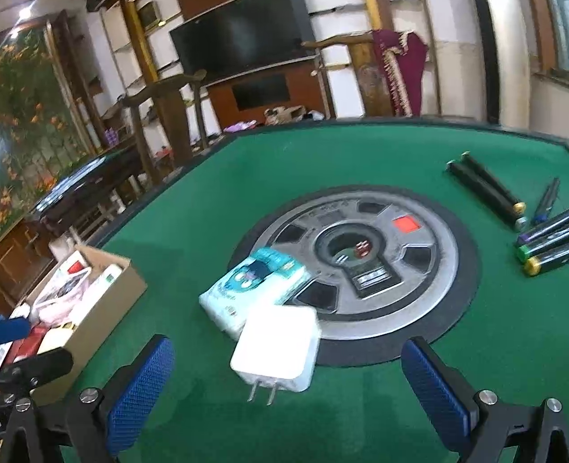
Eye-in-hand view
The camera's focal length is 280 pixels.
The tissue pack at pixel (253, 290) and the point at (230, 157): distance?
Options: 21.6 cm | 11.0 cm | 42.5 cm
42.5 cm

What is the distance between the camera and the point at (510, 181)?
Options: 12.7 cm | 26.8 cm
26.8 cm

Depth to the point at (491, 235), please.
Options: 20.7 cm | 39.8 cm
20.7 cm

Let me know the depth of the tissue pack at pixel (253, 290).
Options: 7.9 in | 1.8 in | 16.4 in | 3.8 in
7.9 in

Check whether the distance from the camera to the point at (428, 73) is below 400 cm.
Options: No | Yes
Yes

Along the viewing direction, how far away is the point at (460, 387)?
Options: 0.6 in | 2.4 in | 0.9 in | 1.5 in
2.4 in

